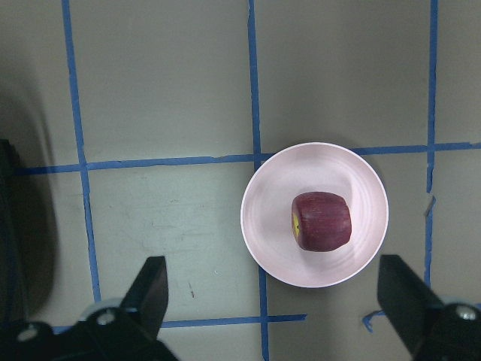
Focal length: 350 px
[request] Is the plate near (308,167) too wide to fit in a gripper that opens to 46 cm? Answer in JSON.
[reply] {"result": false}
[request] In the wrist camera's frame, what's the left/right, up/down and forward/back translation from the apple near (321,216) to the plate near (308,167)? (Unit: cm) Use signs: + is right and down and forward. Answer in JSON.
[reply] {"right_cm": -0.3, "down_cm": -6.0, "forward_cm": 6.6}
